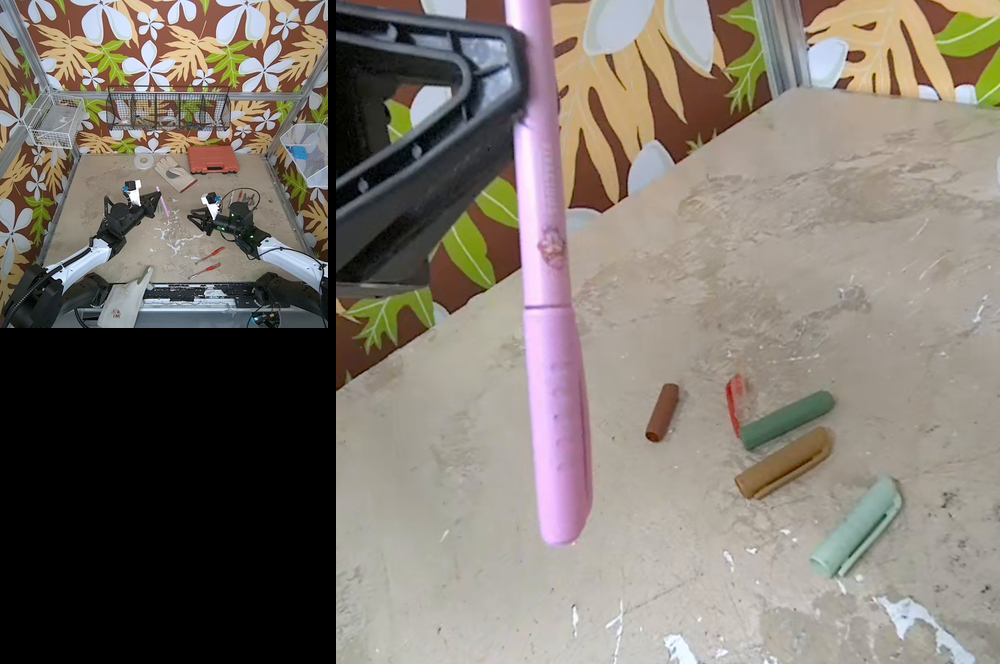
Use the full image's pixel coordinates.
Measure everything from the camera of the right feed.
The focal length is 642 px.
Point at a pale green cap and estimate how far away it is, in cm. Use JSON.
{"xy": [859, 524], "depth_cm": 30.9}
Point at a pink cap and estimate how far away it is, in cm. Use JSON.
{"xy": [558, 424], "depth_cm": 16.2}
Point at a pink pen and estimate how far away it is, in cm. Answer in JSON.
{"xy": [544, 177], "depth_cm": 15.4}
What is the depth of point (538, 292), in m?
0.158
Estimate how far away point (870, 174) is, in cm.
55.6
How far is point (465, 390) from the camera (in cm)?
54.6
